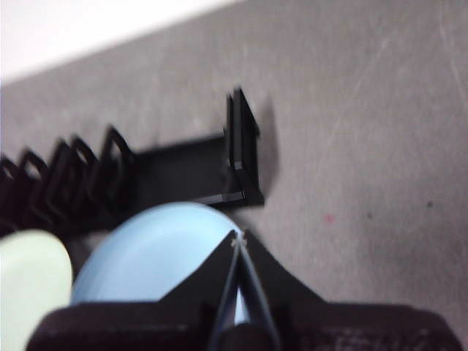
which direction should the robot hand go, and how much, to face the blue plate at (150, 252) straight on
Options: right by 9.6cm and down by 13.4cm | left by 9.6cm and down by 13.4cm | left by 9.6cm and up by 13.4cm | right by 9.6cm and up by 13.4cm
-> left by 9.6cm and down by 13.4cm
How should the TCP move, along its own three axes, to reach the green plate at (30, 277)?
Options: right by 26.0cm, down by 19.7cm and forward by 22.3cm | left by 26.0cm, up by 19.7cm and forward by 22.3cm | right by 26.0cm, up by 19.7cm and forward by 22.3cm | left by 26.0cm, down by 19.7cm and forward by 22.3cm
-> left by 26.0cm, down by 19.7cm and forward by 22.3cm
I need the approach-axis distance from the fingertips to the rack at (241, 151).
Options: 19.1cm | 11.1cm
-> 19.1cm
Measured only along the gripper's pointing direction, how far away from the fingertips is the blue plate at (150, 252)?
Options: 12.7cm | 18.5cm
-> 18.5cm
